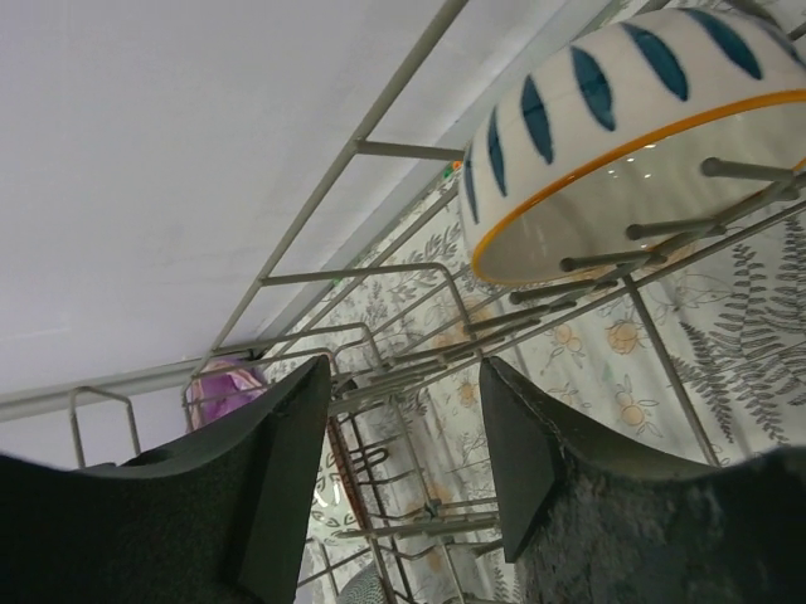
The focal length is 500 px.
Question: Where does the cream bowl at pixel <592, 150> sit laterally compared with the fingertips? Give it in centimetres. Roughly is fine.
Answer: About 4 centimetres to the right, I think.

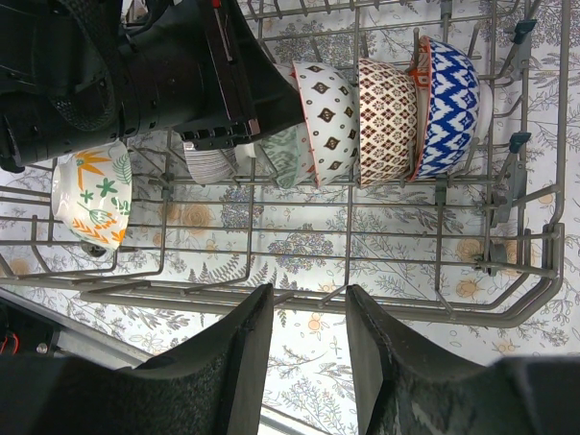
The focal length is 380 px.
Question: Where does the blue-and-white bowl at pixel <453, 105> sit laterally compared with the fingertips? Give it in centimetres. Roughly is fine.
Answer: About 10 centimetres to the right, I think.

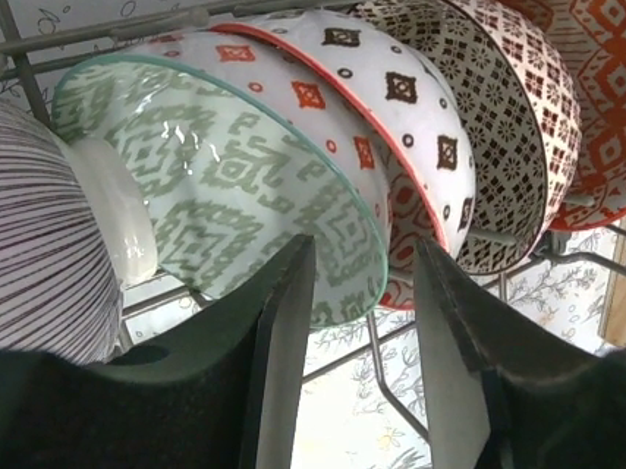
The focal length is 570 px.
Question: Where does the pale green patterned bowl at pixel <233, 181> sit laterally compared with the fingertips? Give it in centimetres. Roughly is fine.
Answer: About 5 centimetres to the left, I think.

